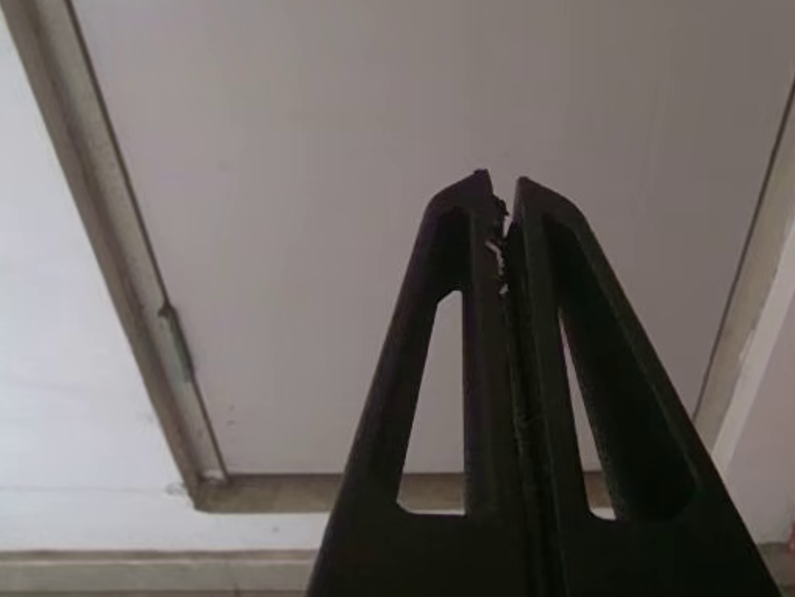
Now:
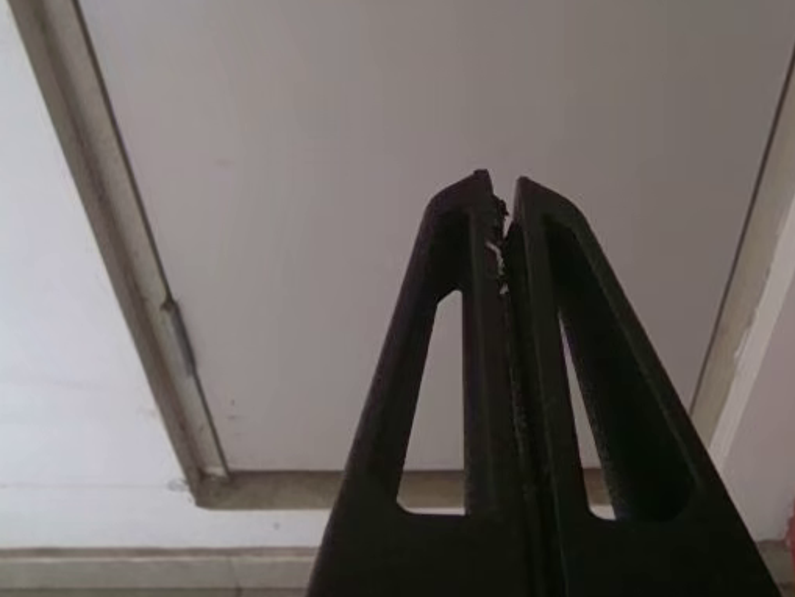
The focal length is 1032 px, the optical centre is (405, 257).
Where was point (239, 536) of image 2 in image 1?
[238, 539]
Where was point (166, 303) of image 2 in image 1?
[164, 309]
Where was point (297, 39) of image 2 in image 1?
[295, 42]
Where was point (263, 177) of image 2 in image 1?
[261, 181]
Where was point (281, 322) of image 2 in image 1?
[280, 326]
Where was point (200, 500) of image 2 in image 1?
[199, 504]
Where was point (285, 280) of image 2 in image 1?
[283, 284]
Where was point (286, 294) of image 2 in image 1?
[285, 298]
